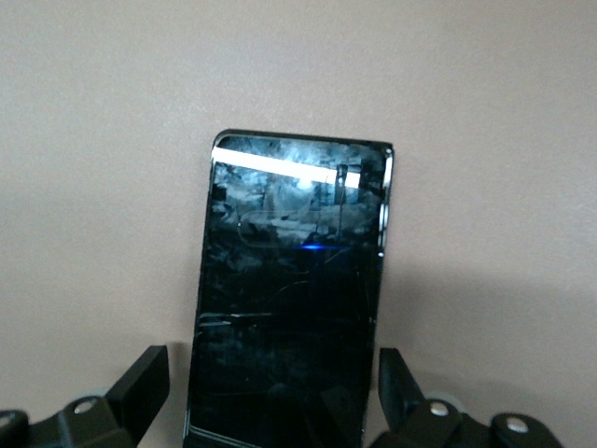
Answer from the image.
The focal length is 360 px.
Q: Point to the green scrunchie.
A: not in this picture
Q: How far away from the viewer does pixel <150, 113> sit, in centimetres? Roughly is fine.
A: 16 cm
Q: How much further away from here is pixel <101, 174> than pixel <150, 358>, in centimetres? Roughly is fine.
A: 2 cm
